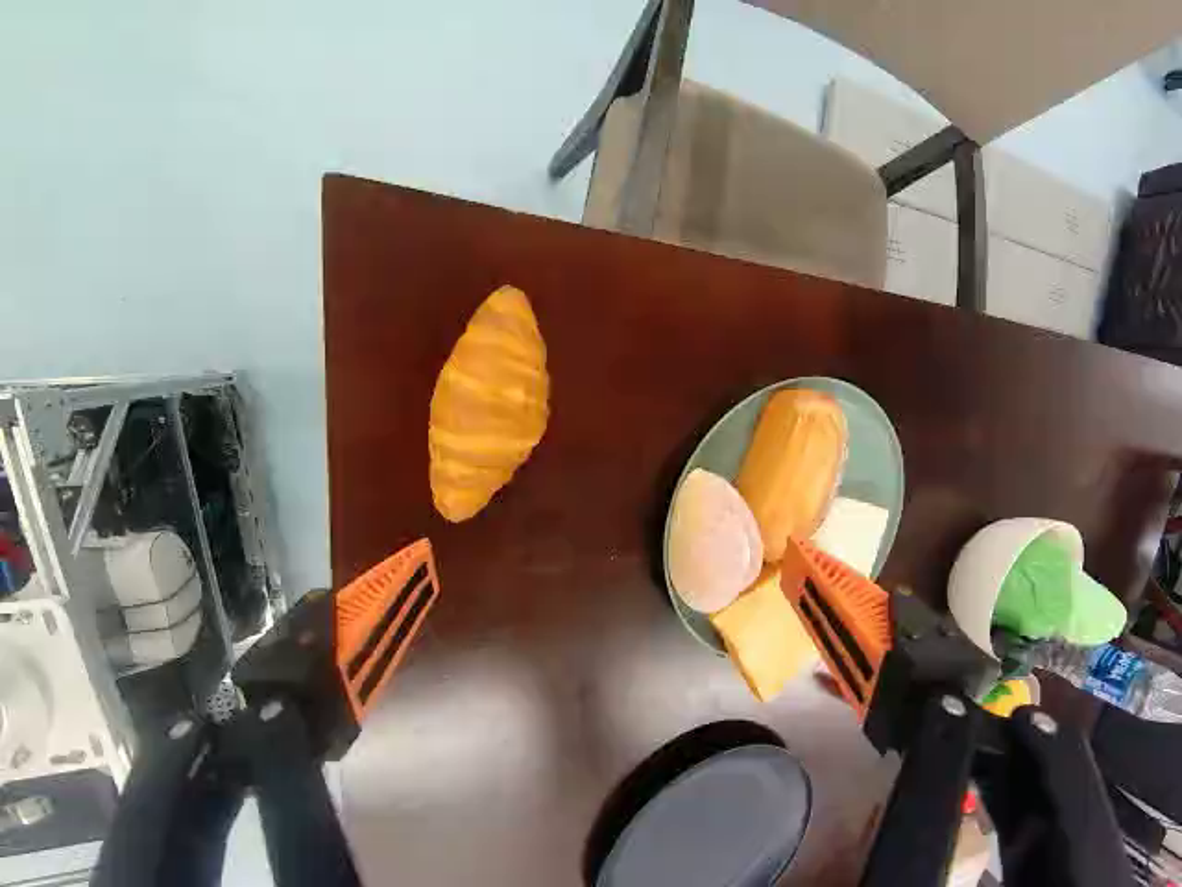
**Question:** the plump golden-orange croissant how wide
**Answer:** 6.6 centimetres

**Question:** What size is the plump golden-orange croissant along its longest edge?
**Answer:** Looks like 12.5 centimetres.

**Question:** Which is nearer in depth, the beige padded chair or the round pale-green plate located at (887, 453)?
**Answer:** Going with the round pale-green plate.

**Question:** Tell me: the round dark plate located at (711, 828) or the dark brown wooden table, which is nearer the camera?
**Answer:** The dark brown wooden table.

